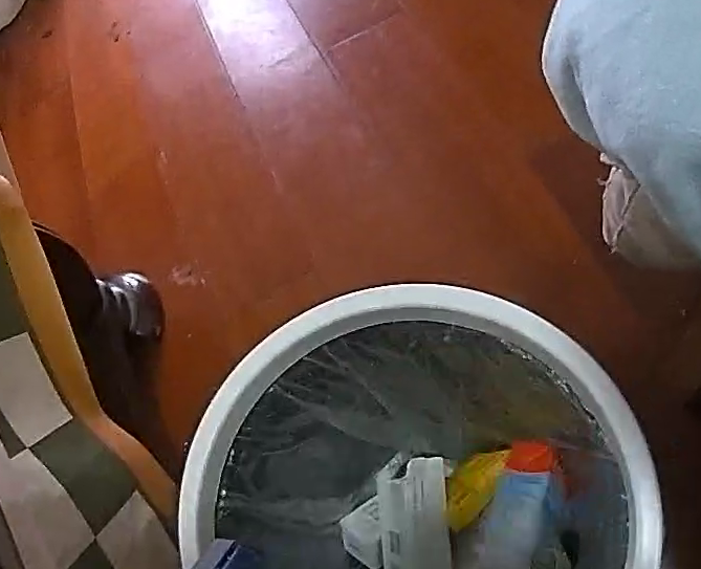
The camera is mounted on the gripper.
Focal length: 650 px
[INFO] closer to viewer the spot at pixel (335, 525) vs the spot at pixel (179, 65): spot at pixel (335, 525)
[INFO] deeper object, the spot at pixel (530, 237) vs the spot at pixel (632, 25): spot at pixel (530, 237)
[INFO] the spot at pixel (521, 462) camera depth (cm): 41.7
